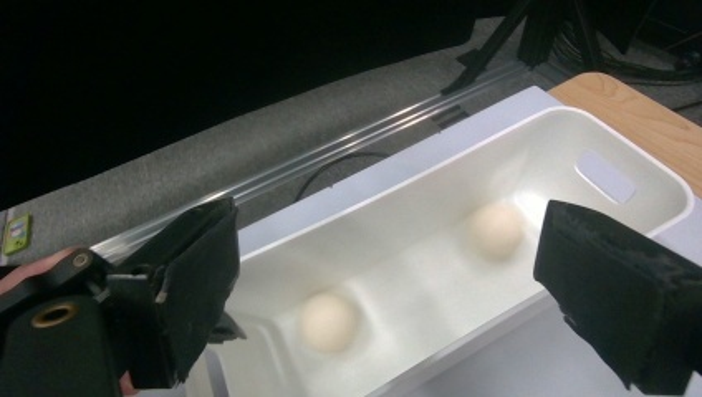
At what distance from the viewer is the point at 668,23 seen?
1.098 meters

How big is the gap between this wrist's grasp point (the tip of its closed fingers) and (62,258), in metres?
0.123

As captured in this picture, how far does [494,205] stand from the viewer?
0.299 m

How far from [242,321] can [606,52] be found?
4.920 feet

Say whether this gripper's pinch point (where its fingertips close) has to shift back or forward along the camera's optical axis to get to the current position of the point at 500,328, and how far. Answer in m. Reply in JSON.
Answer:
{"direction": "forward", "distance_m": 0.082}

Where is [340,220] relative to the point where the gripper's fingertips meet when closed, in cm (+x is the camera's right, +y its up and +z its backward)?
(-1.5, -0.7, -10.2)

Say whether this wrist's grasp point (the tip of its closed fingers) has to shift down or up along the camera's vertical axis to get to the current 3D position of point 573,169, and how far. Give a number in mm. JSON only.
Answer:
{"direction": "up", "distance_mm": 27}

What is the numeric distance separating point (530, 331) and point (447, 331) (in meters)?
0.056

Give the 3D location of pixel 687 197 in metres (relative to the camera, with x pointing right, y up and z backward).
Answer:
(0.179, 0.000, -0.189)

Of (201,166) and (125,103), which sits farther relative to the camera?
(201,166)

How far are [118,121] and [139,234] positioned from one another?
1.167ft

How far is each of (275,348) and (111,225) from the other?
1.189 m

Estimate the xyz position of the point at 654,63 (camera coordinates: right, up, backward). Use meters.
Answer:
(1.056, 0.466, -1.240)

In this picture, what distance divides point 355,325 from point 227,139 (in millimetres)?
1206

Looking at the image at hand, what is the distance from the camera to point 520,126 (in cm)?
23.5

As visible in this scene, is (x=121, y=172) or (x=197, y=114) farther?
(x=121, y=172)

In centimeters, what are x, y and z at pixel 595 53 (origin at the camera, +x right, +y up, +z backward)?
(78.1, 46.0, -113.8)

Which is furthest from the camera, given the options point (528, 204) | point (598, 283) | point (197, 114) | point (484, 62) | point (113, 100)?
point (484, 62)

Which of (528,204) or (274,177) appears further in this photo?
(274,177)

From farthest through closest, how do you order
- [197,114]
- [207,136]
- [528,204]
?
[207,136]
[197,114]
[528,204]

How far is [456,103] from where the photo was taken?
4.244 ft

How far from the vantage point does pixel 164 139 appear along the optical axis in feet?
3.782

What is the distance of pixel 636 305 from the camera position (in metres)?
0.064

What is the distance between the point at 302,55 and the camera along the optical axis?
1106 millimetres

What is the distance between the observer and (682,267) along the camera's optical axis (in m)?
0.061

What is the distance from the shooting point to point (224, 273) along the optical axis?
8.3 centimetres

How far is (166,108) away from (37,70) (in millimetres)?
295
